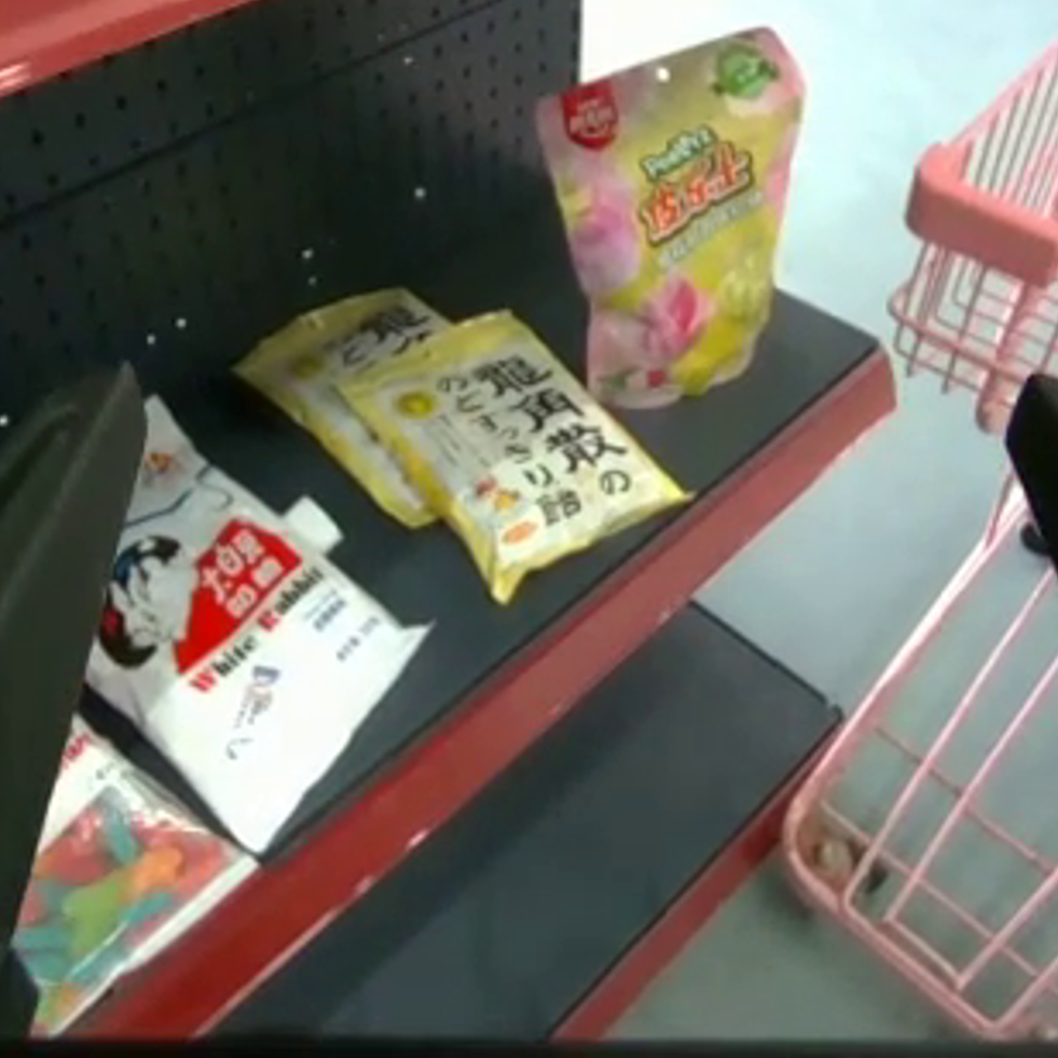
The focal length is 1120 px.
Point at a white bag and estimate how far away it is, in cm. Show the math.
Pixel: (252, 650)
Endpoints: (127, 716), (291, 527)
Size in pixels = sqrt((291 - 127)**2 + (716 - 527)**2) = 250 px
Real size ~ 11.9 cm
Distance from the camera = focal length * real size / size in pixels = 1120 * 11.9 / 250 = 53.3 cm
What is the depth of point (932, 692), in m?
1.053
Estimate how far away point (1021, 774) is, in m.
0.987
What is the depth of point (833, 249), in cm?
164.0
